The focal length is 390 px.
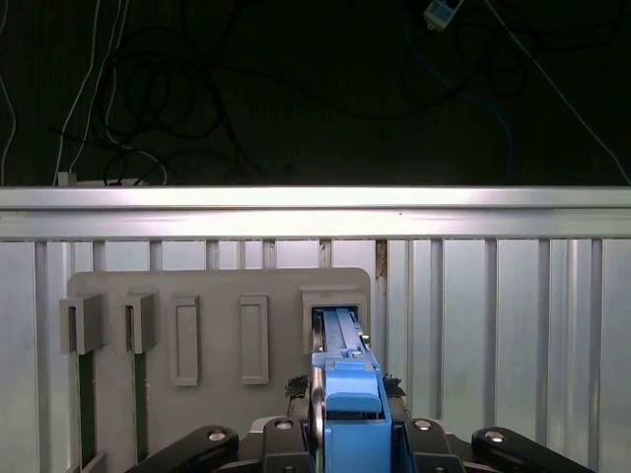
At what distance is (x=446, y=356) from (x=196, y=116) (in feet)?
3.309

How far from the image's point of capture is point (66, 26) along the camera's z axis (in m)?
1.084

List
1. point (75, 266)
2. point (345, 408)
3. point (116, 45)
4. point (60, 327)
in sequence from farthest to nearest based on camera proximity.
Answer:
point (116, 45)
point (75, 266)
point (60, 327)
point (345, 408)

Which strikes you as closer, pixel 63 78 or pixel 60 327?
pixel 60 327

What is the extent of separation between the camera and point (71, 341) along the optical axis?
242 millimetres

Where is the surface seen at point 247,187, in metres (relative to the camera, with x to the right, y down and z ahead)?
(-0.047, -0.037, 0.274)

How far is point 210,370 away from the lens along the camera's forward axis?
266 millimetres

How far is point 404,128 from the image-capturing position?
110.5cm

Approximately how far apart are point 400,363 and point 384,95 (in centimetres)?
96.8

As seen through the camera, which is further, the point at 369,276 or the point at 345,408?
the point at 369,276

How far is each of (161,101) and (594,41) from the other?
49.19 inches

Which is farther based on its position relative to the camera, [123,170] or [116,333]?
[123,170]

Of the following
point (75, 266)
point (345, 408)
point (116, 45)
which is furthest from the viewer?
point (116, 45)

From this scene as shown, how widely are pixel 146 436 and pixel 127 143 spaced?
100.5 centimetres

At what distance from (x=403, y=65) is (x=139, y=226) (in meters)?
1.026

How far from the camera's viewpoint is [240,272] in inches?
10.48

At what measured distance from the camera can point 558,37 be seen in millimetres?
1107

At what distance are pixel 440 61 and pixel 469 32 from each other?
0.391 feet

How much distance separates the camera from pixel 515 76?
43.63 inches

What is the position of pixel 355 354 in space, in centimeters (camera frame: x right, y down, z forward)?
(1.6, 4.5, 15.6)

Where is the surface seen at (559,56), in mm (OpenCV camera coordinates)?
(703, -532, 1110)

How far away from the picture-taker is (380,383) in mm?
125

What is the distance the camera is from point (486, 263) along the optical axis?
281 mm
